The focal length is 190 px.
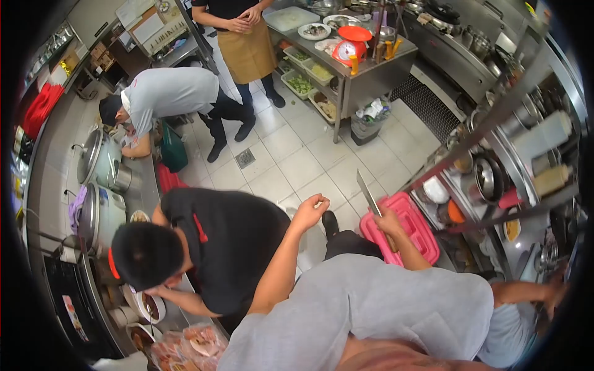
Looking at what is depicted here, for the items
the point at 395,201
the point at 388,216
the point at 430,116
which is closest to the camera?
the point at 388,216

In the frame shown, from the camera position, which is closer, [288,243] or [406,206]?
[288,243]

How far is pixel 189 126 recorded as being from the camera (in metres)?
1.773

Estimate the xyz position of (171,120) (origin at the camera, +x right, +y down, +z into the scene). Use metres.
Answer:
(-1.366, -0.482, 1.582)

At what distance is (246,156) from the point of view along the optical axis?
1.626 m

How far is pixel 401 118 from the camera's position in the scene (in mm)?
1618

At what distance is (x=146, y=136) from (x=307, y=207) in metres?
0.915

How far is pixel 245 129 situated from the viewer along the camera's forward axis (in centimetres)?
168.5

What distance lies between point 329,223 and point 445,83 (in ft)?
6.628

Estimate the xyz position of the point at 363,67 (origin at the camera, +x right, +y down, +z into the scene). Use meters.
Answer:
(0.312, -0.519, 0.850)

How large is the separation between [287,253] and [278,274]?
0.057 meters

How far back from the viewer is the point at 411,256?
40.7cm

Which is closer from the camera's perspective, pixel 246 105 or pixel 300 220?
pixel 300 220

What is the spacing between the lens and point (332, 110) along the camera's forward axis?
57.15 inches

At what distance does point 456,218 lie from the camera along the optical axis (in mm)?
665

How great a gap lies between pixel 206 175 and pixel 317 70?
4.310 feet

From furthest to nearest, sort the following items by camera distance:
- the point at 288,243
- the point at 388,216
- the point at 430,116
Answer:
the point at 430,116 > the point at 388,216 > the point at 288,243

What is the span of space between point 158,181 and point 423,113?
2.244 m

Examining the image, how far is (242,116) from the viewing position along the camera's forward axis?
1718 mm

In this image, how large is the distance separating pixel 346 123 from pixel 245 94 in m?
1.001

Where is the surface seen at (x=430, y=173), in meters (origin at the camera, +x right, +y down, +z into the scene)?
(0.538, 0.024, 0.675)

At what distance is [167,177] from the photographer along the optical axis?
38.44 inches
